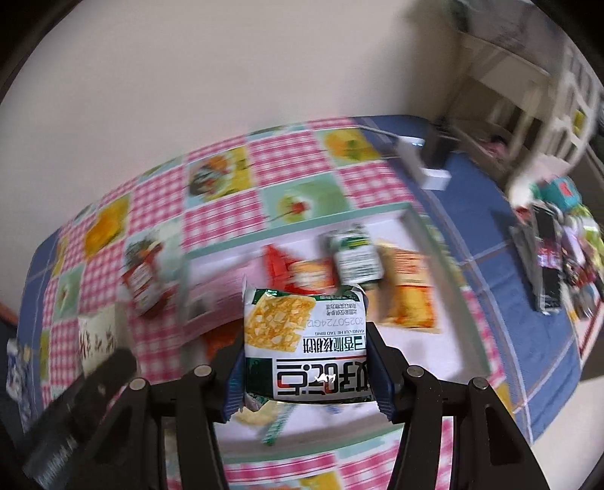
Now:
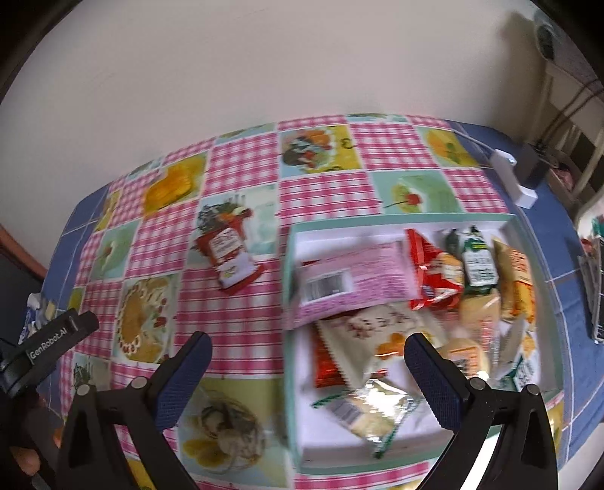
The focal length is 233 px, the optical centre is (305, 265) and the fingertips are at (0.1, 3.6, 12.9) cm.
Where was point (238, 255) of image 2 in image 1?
[149, 286]
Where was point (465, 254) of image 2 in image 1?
[337, 254]
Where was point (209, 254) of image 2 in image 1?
[130, 287]
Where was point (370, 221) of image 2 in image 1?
[252, 238]
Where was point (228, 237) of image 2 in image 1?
[142, 271]
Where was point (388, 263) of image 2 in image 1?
[239, 282]
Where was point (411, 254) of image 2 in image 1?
[267, 269]
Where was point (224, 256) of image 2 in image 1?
[140, 288]
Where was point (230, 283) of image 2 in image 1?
[144, 310]
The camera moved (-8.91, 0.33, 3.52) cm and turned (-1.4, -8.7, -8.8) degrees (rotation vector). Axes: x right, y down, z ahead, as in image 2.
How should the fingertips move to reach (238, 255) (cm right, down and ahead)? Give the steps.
In image 1: (149, 286)
Lens distortion: too large to triangulate
Depth by eye ≈ 23.4 cm
Right of the camera ≈ -7.0 cm
Down from the camera ≈ -1.0 cm
From the fingertips = (right, down, depth) - fingertips = (-7.0, -1.0, 23.4) - (0.1, 3.6, 12.9) = (-7.1, -4.6, 10.5) cm
Would the fingertips close on that exact spot? no
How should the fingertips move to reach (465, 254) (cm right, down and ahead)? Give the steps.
In image 1: (337, 254)
Lens distortion: too large to triangulate
Depth by eye ≈ 19.5 cm
Right of the camera ≈ 16.1 cm
Down from the camera ≈ -1.1 cm
From the fingertips = (right, down, depth) - fingertips = (16.1, -1.1, 19.5) - (0.1, 3.6, 12.9) = (16.0, -4.7, 6.6) cm
Would the fingertips close on that exact spot? no
